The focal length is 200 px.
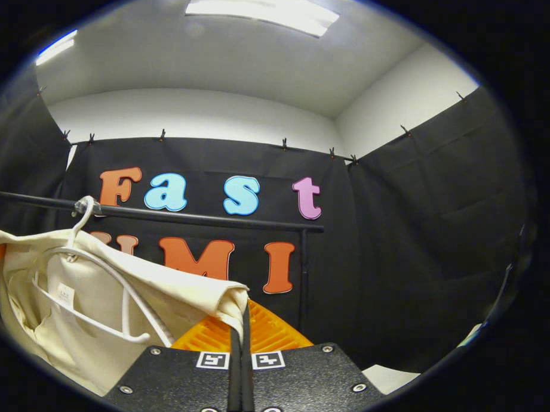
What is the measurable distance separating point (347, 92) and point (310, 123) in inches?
37.93

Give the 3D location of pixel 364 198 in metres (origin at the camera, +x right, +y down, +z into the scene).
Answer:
(0.640, -0.062, 1.249)

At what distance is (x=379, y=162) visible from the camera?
1250 mm

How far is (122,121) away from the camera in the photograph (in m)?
1.27

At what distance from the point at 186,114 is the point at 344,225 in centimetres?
197.8

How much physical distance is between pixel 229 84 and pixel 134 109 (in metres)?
1.31

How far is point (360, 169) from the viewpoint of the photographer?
1381 millimetres

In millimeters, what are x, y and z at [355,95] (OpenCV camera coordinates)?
(1365, -1957, 2331)

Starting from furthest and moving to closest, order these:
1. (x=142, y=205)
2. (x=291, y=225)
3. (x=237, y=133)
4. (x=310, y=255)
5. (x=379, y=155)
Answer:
(x=237, y=133)
(x=379, y=155)
(x=310, y=255)
(x=142, y=205)
(x=291, y=225)

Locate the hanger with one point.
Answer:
(112, 292)

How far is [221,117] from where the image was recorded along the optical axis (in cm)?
189.7

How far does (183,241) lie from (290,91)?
8.673 feet

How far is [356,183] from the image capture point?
1.36 m

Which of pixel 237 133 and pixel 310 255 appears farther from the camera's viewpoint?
pixel 237 133

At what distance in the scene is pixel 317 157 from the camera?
1381 millimetres

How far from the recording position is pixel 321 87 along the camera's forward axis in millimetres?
2253

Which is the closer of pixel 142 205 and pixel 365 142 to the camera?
pixel 142 205

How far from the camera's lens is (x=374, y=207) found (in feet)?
3.81
